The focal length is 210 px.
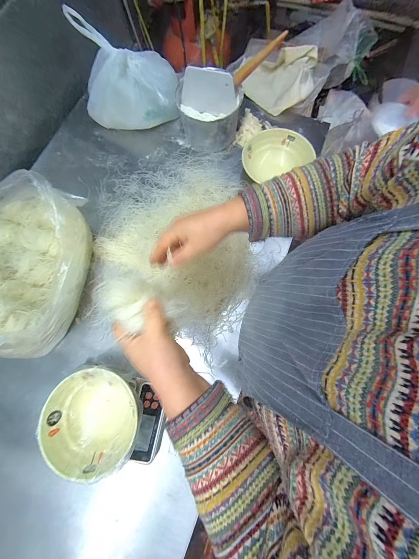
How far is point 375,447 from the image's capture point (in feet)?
0.408

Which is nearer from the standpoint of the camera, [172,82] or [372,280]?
[372,280]

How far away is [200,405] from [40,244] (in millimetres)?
450

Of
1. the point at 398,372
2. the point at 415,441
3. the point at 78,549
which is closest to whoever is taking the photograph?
the point at 415,441

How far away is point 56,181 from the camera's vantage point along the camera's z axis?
0.601 meters

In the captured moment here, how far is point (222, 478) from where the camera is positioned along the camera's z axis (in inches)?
8.66

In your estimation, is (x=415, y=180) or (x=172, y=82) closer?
(x=415, y=180)

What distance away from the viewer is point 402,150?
0.595 feet

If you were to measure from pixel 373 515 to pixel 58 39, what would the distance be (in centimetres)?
110.0

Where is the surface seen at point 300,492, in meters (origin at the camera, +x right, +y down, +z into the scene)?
(0.069, 0.161, 0.164)

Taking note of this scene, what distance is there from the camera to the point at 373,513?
0.372 feet

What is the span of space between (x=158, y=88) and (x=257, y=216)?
529mm

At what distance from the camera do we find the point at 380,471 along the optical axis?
0.119 m

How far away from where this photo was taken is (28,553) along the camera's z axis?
1.460 ft

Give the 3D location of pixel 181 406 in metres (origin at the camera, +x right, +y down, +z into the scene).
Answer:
(-0.031, 0.142, 0.242)

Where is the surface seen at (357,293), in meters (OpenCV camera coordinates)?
(0.123, 0.010, 0.171)

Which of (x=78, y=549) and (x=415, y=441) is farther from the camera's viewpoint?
(x=78, y=549)

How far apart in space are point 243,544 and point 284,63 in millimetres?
1065

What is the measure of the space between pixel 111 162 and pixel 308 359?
712mm

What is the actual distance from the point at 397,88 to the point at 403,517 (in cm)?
188.8

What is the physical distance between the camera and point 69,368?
50.8cm

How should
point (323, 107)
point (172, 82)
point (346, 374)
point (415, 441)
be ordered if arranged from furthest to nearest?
point (323, 107)
point (172, 82)
point (346, 374)
point (415, 441)

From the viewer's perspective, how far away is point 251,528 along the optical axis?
0.654 feet
